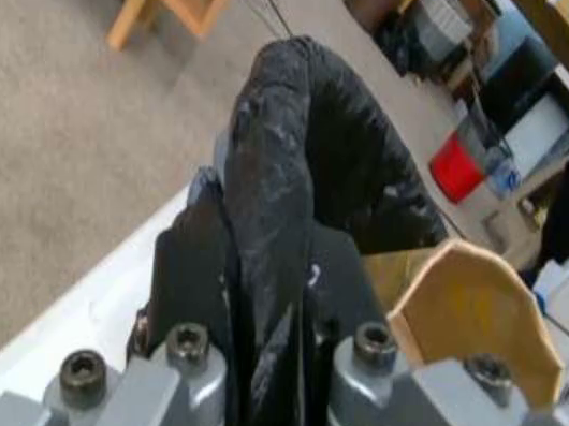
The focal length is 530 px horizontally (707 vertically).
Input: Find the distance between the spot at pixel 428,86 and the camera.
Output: I'd estimate 131.4 inches.
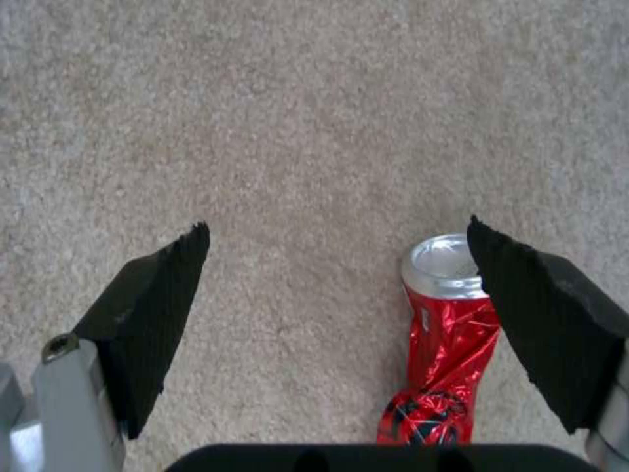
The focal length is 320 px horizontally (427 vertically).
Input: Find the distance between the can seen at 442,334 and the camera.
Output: I'd estimate 6.4 inches.
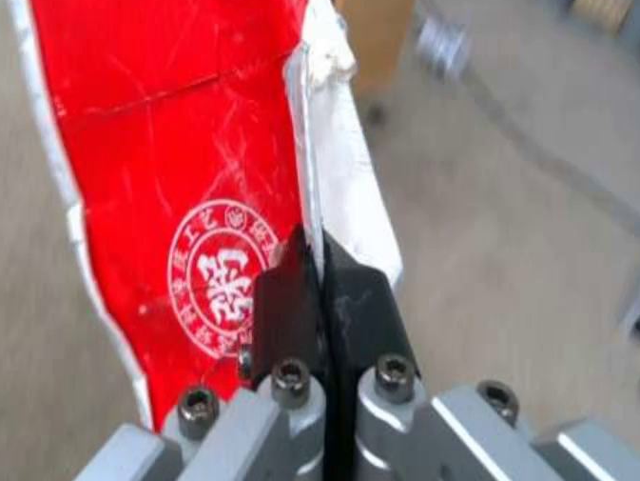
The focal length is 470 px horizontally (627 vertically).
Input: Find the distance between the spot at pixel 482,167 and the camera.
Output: I'd estimate 50.5 inches.
